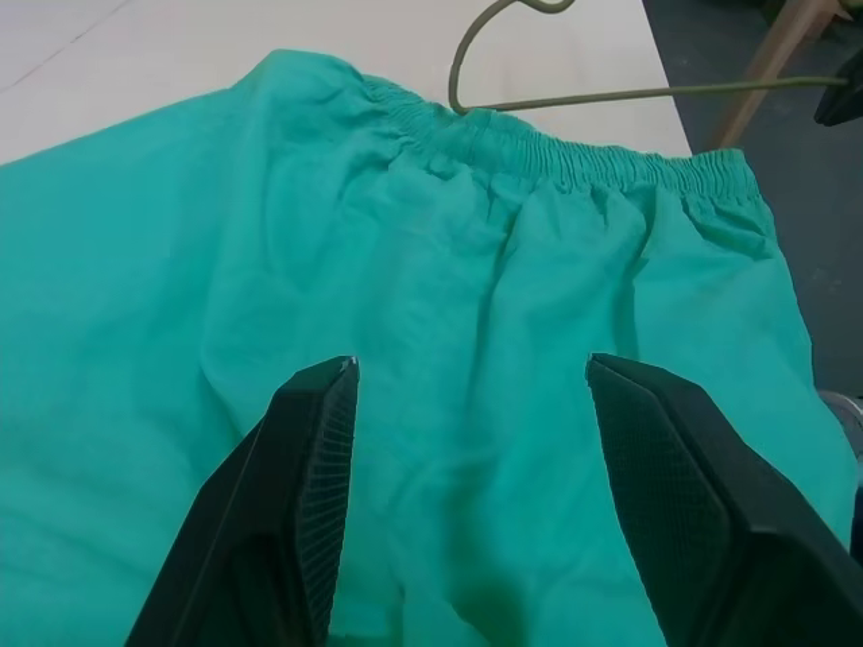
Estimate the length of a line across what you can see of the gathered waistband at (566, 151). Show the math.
Actual size ≈ 18.4 cm
Opposite edges: (391, 116), (758, 190)
Size in the image = √((758 - 391)² + (190 - 116)²) = 374 px
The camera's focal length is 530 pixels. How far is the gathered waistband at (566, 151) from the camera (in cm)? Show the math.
Distance = focal length × actual size / size in the image = 530 × 18.4 / 374 = 26.1 cm
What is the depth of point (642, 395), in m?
0.082
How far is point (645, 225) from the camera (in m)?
0.234
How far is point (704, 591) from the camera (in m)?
0.065
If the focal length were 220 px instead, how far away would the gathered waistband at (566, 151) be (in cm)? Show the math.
Distance = focal length × actual size / size in the image = 220 × 18.4 / 374 = 10.8 cm
